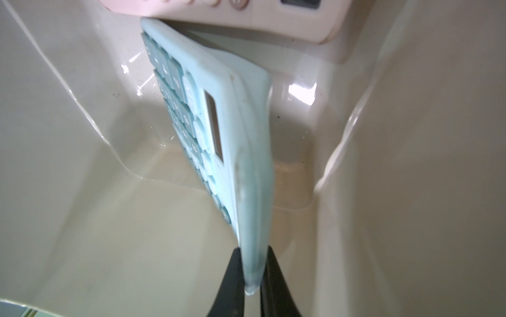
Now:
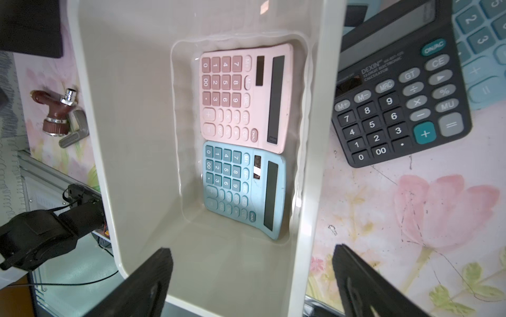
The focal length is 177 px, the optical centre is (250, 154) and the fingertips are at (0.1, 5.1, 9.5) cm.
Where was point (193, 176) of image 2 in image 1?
[124, 101]
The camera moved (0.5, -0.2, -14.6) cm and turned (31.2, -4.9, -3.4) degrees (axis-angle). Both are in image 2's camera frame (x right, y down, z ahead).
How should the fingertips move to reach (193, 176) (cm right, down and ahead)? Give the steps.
In image 1: (124, 101)
Lens distortion: small
Without the rotation = (124, 101) rotated by (-31.2, 4.9, 3.4) degrees = (148, 194)
Parallax in x = 148 − 193 = -45 px
Pixels from centre = 148 − 250 = -102 px
Depth = (focal length × move right − pixels from centre × move ahead) / parallax = (177 × 0.5 − (-102) × (-14.6)) / (-45) = (88.5 − 1489.2) / (-45) = -1400.7 / (-45) = 31.1 cm
Right of the camera ≈ -10.0 cm
Down from the camera ≈ 3.4 cm
From the fingertips = (right, down, depth) − fingertips = (-10.0, 3.4, 31.1) − (0.1, 5.1, 9.5) = (-10.1, -1.7, 21.6) cm
Between the fingers? no
